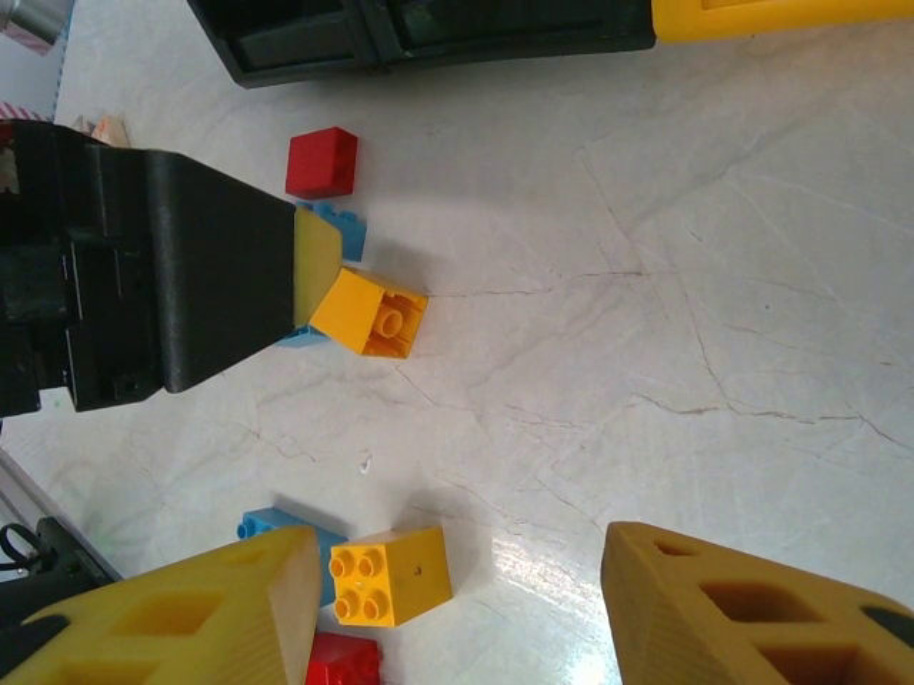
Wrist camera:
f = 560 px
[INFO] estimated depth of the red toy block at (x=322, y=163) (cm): 29.4
